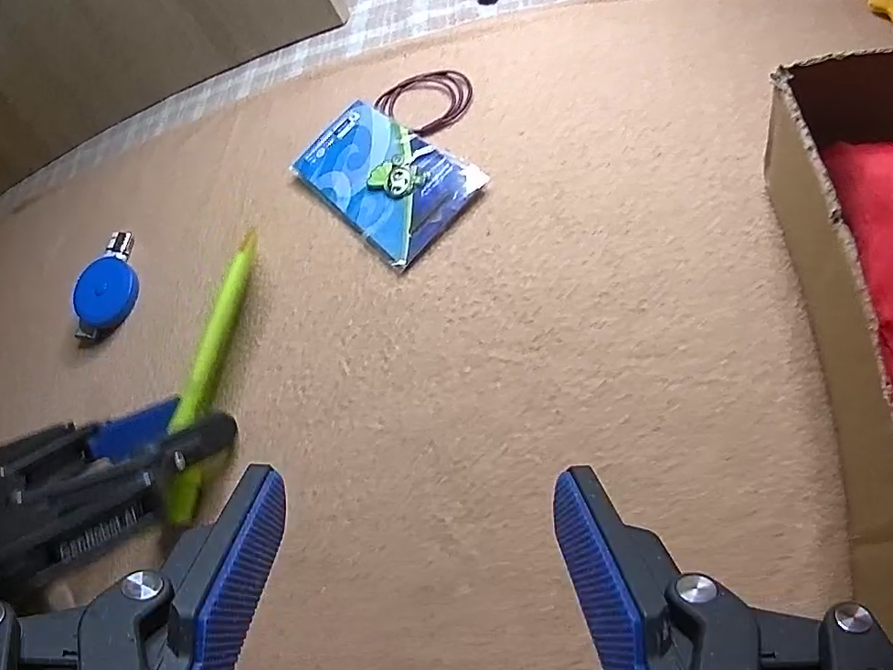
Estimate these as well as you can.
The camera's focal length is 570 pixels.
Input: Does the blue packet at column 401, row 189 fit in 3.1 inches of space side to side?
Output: Yep
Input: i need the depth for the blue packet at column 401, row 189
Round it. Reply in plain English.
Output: Estimated at 11 inches.
